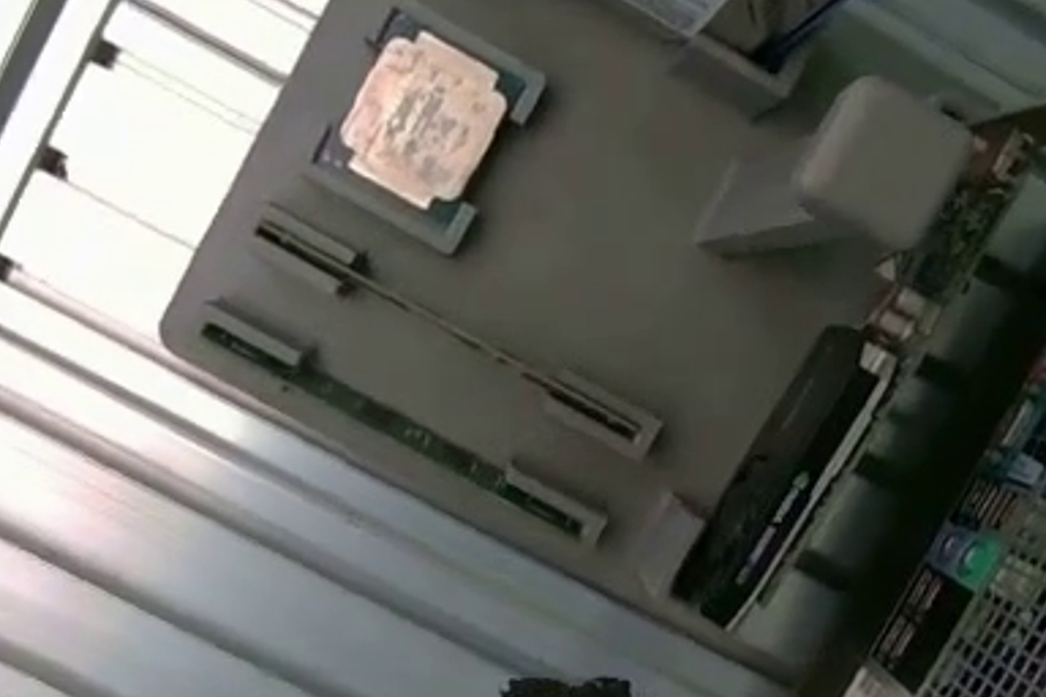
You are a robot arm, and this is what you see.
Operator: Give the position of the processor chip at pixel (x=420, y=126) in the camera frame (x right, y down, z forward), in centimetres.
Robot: (-3.0, -8.2, 33.8)
